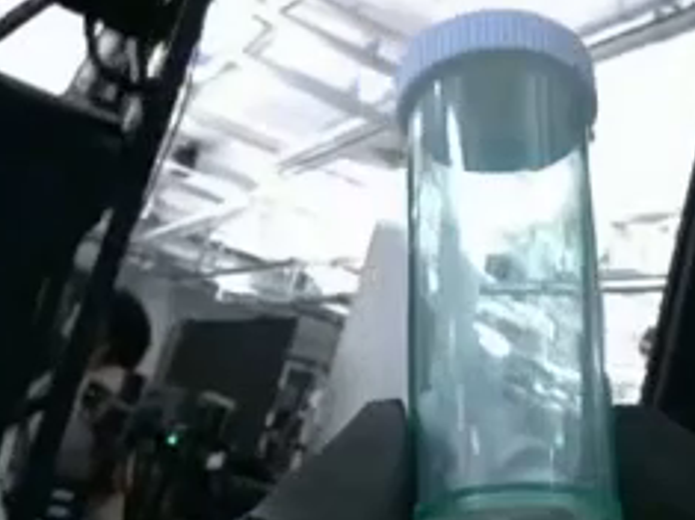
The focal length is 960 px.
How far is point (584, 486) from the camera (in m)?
0.10
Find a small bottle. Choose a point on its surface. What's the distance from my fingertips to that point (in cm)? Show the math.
Where the fingertips would meet: pixel (527, 453), depth: about 11.0 cm
Small bottle: pixel (510, 293), depth: about 10.4 cm
Forward = object depth - fingertip depth = 10.4 - 11.0 = -0.6 cm
Right of the fingertips: about -0.2 cm
Down from the fingertips: about -1.8 cm
Straight-line distance = sqrt(forward^2 + right^2 + down^2) = sqrt((-0.6)^2 + (-0.2)^2 + (-1.8)^2) = 1.9 cm
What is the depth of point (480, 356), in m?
0.10
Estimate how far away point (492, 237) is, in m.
0.11
